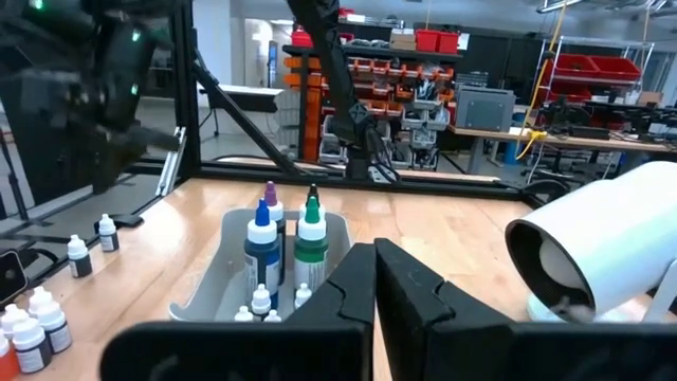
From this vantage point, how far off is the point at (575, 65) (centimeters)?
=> 359 centimeters
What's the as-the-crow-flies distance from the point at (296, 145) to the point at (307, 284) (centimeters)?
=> 237 centimeters
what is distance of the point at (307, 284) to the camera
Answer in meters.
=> 0.34 meters
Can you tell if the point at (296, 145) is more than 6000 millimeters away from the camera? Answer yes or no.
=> no
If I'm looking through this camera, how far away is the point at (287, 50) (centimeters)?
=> 241 centimeters
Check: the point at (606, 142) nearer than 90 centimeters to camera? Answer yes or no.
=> no
